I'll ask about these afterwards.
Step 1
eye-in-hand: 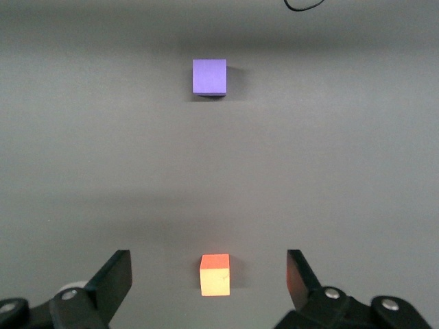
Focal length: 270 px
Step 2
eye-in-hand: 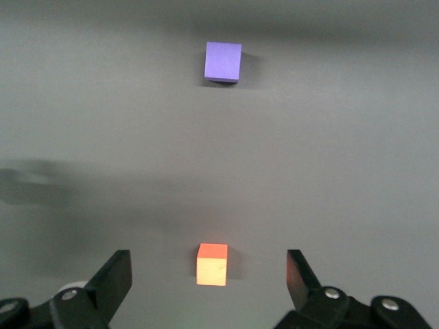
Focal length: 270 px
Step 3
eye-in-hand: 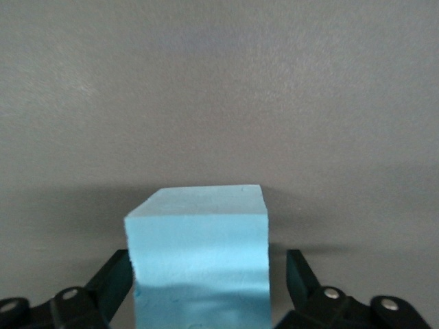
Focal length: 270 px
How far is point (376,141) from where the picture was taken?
159 mm
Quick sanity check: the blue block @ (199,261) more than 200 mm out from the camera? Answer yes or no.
no
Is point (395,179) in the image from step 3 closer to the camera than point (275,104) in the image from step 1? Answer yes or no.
yes
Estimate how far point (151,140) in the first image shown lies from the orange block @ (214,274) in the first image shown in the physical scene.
310 mm
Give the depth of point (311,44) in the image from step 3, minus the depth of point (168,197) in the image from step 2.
-425 mm
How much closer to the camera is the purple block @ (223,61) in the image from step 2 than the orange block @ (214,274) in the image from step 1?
78 mm
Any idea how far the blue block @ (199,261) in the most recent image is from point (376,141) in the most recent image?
126 mm
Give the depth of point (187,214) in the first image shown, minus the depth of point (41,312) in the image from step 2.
484 mm
